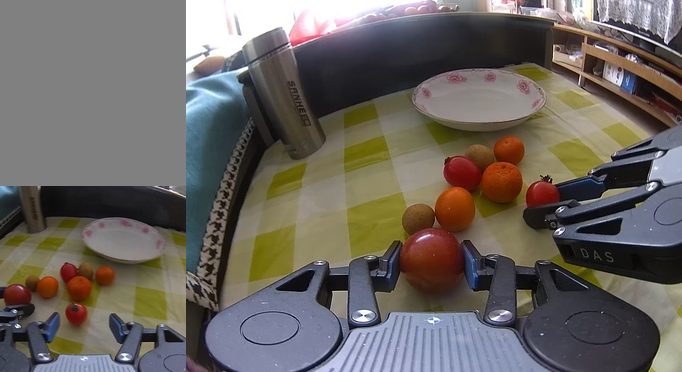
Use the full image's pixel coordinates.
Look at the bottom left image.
open gripper how much for the small stemmed tomato at (x=76, y=314), in centimeters? Reply in plain English.
Answer: To fit around the small stemmed tomato at (x=76, y=314), the fingers should spread 2.9 cm.
